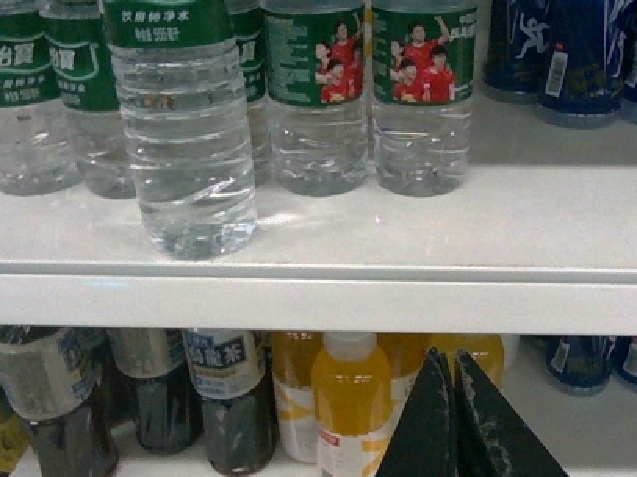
Which is further off, the yellow juice bottles at <351, 433> or the point at <536, 407>? point at <536, 407>
What is the true 3D distance from the point at <63, 10> to the point at <460, 371> (metres)? Number only. 0.347
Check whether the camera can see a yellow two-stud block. no
What distance separates the point at <515, 28> from the camera (metres)? Number only. 0.521
